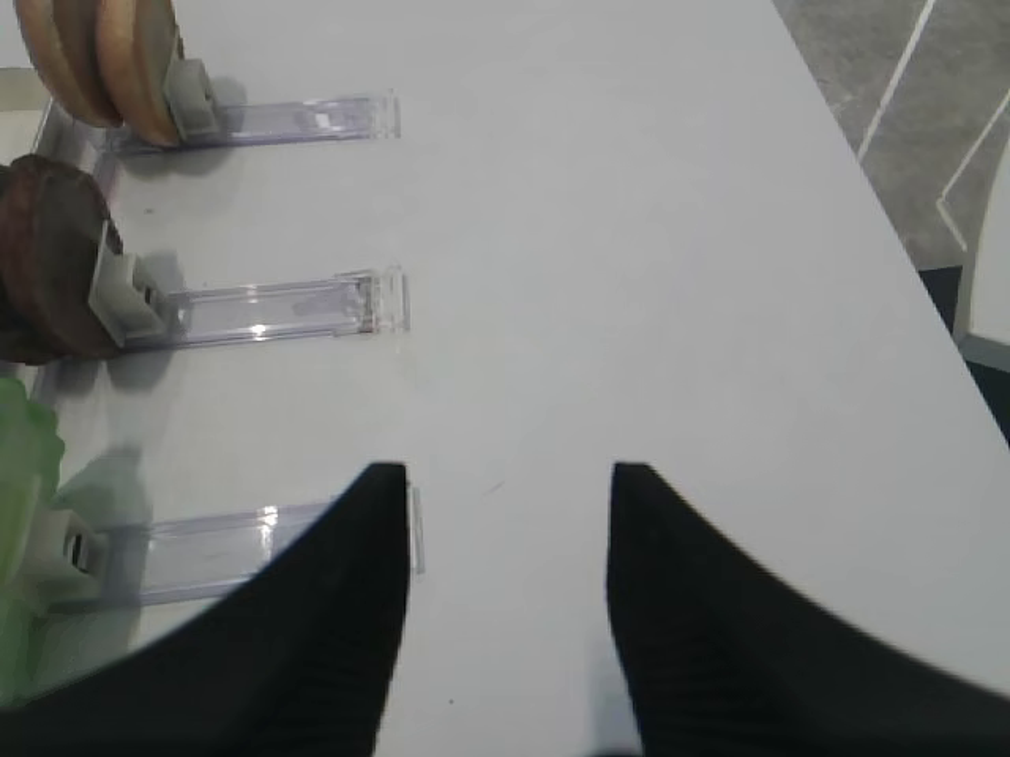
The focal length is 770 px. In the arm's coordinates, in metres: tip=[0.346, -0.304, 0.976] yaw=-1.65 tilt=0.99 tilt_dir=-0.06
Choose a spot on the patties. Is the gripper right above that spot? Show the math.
Patties: pixel (48, 261)
Going straight down, the gripper lands at: (516, 731)
Gap right in the image ≈ -0.191 m
Gap up in the image ≈ 0.163 m
Image right, in the arm's axes = (cos(yaw), sin(yaw)) = (cos(-1.65), sin(-1.65)) = (-0.079, -0.997)
Image up, in the arm's axes = (-sin(yaw), cos(yaw)) = (0.997, -0.079)
Move = gap right * image right + gap up * image up = -0.191 * (-0.079, -0.997) + 0.163 * (0.997, -0.079) = (0.178, 0.178) m
Goal = tip + move = (0.346, -0.304) + (0.178, 0.178) = (0.524, -0.126) m
Distance to move = sqrt(0.178^2 + 0.178^2) = 0.252 m
Lined up (within 0.02 m)? 0.252 >= 0.02, so no
